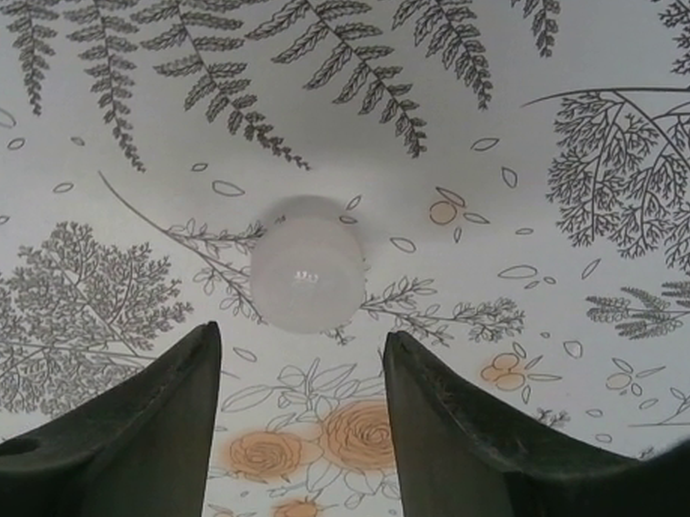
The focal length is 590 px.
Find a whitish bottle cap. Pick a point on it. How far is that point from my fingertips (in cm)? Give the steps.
Where the fingertips would meet: at (301, 339), depth ~ 14.9 cm
Whitish bottle cap: at (307, 269), depth ~ 17.2 cm
Forward = object depth - fingertip depth = 17.2 - 14.9 = 2.3 cm
Right of the fingertips ~ 0.2 cm
Down from the fingertips ~ -1.7 cm
Distance = sqrt(forward**2 + right**2 + down**2) = sqrt(2.3**2 + 0.2**2 + (-1.7)**2) = 2.9 cm
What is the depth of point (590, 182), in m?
0.157
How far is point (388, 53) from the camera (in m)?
0.138
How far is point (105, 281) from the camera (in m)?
0.175
